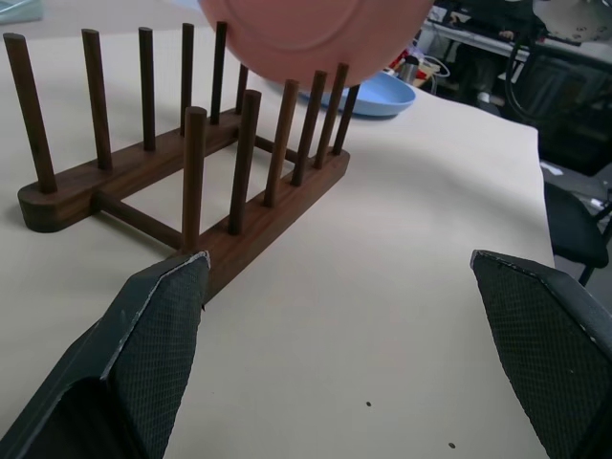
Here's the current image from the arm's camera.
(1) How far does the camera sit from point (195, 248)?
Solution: ~176 millimetres.
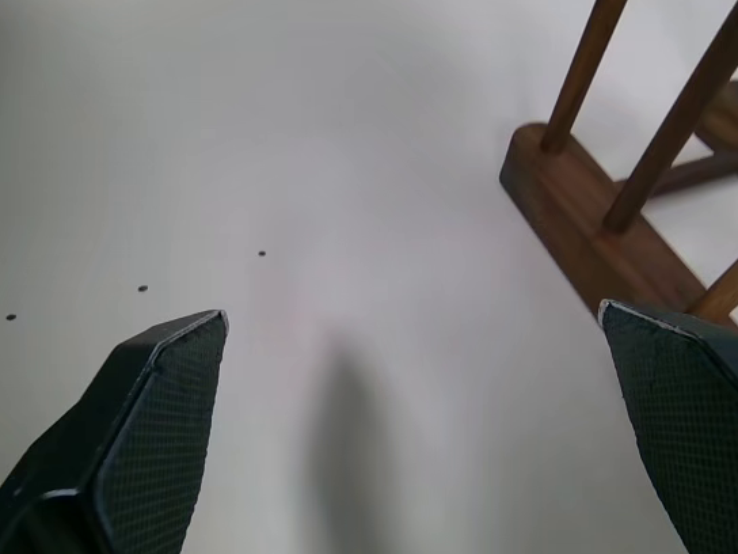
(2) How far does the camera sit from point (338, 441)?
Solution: ~136 millimetres.
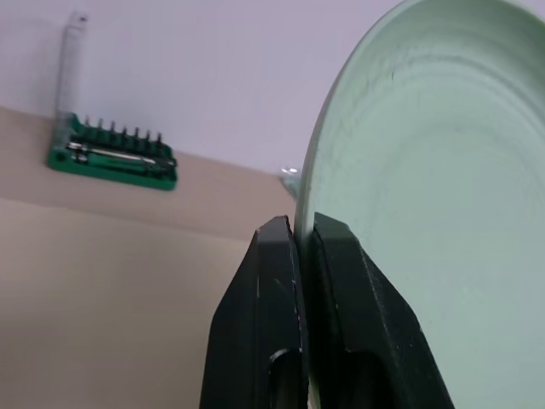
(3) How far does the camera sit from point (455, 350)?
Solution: ~131 millimetres.
